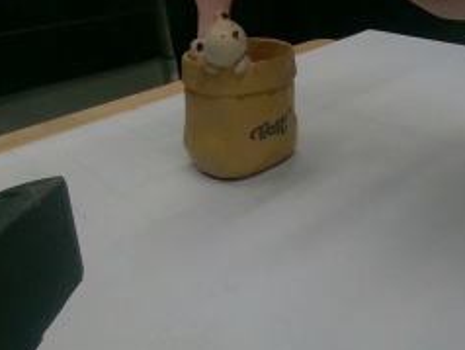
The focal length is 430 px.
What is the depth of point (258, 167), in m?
0.299
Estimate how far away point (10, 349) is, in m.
0.068
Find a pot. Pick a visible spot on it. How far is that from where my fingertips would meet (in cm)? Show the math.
Where the fingertips would meet: pixel (287, 201), depth ≈ 10.8 cm
Pot: pixel (241, 118), depth ≈ 27.4 cm
Ahead = object depth - fingertip depth = 27.4 - 10.8 = 16.6 cm
Right of the fingertips ≈ -2.2 cm
Down from the fingertips ≈ -6.1 cm
Total distance = sqrt(ahead^2 + right^2 + down^2) = sqrt(16.6^2 + (-2.2)^2 + (-6.1)^2) = 17.8 cm
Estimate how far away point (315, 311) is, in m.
0.197
